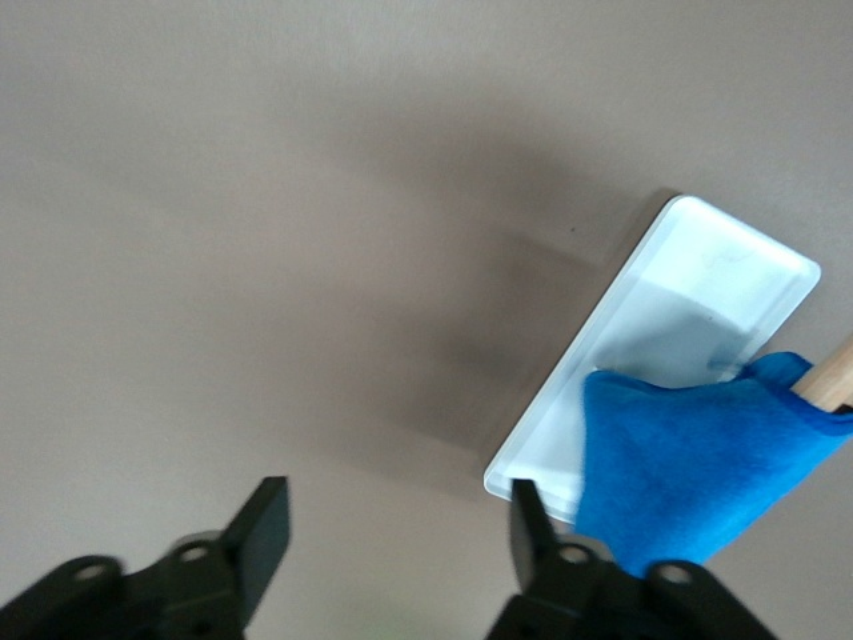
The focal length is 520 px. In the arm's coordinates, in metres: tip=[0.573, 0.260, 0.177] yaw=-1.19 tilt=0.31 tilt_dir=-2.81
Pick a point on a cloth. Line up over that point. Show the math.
Cloth: pixel (685, 466)
Going straight down, the gripper lands at: (418, 313)
Offset right in the picture ≈ 0.128 m
Offset up in the picture ≈ -0.035 m
Picture right, in the arm's axes = (cos(yaw), sin(yaw)) = (cos(-1.19), sin(-1.19)) = (0.372, -0.928)
Picture up, in the arm's axes = (-sin(yaw), cos(yaw)) = (0.928, 0.372)
Move = offset right * picture right + offset up * picture up = 0.128 * (0.372, -0.928) + (-0.035) * (0.928, 0.372) = (0.015, -0.132) m
Goal = tip + move = (0.573, 0.260) + (0.015, -0.132) = (0.588, 0.128) m
Length of the move = sqrt(0.015^2 + (-0.132)^2) = 0.133 m
Lined up before the move (within 0.02 m)? 0.133 >= 0.02, so no
